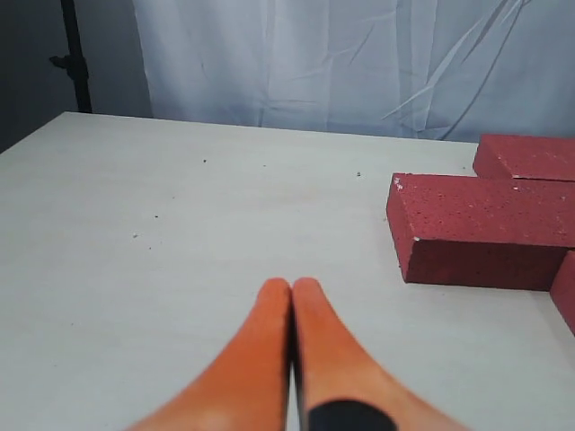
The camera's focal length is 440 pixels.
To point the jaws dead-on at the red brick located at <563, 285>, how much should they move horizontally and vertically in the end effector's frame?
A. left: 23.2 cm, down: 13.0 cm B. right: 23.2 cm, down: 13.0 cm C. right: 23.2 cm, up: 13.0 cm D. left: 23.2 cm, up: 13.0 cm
B. right: 23.2 cm, down: 13.0 cm
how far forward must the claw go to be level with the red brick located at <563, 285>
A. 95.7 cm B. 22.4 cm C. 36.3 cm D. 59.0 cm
B. 22.4 cm
